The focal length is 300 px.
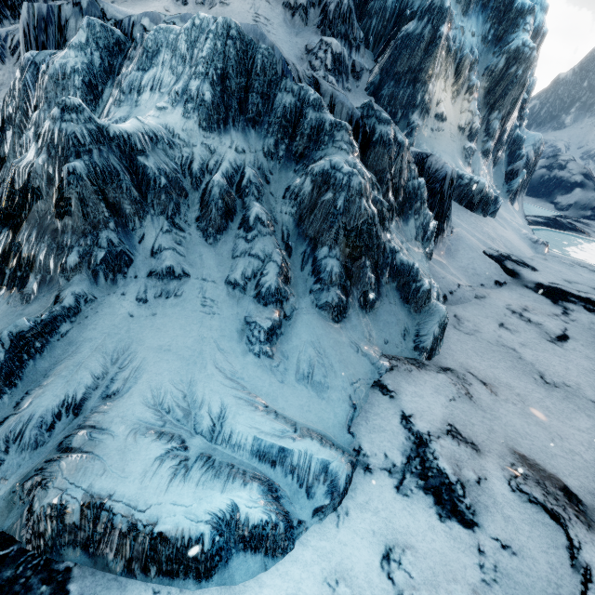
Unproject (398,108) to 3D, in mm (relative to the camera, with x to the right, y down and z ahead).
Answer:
(5195, -9743, 15320)

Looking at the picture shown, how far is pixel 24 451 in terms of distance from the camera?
3098mm

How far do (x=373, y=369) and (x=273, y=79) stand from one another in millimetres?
6333

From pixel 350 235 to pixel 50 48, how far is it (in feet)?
26.9

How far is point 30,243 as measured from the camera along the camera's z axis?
4.23 meters

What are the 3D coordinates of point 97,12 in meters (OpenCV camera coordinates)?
(-4.49, -6.39, 6.67)

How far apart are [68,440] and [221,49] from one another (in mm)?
6994

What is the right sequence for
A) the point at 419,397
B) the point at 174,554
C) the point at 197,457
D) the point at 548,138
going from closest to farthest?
the point at 174,554, the point at 197,457, the point at 419,397, the point at 548,138

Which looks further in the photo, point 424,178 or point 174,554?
point 424,178

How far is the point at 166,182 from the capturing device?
4.94 meters

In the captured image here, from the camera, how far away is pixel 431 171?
10.0 m

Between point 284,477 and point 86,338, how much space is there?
3.12 metres

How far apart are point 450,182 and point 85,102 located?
10340 mm

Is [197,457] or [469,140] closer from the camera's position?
[197,457]

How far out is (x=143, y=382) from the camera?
369 centimetres

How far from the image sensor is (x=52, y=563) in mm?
2727

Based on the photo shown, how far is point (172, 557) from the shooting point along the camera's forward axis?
270cm

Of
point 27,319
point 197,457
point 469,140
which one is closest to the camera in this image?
point 197,457

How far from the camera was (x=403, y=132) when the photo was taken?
15305 millimetres

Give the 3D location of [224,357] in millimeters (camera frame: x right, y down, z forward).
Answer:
(-1047, 861, 4270)

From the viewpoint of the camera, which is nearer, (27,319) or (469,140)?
(27,319)

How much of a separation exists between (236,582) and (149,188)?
17.2 ft

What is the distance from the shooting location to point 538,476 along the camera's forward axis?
4281mm
